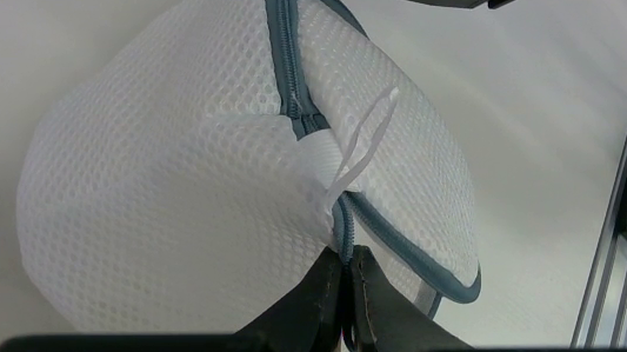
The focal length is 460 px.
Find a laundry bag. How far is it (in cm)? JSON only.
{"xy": [249, 139], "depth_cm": 14.5}
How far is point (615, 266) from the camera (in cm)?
43.9
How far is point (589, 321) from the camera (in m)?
0.405
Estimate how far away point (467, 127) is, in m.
0.388
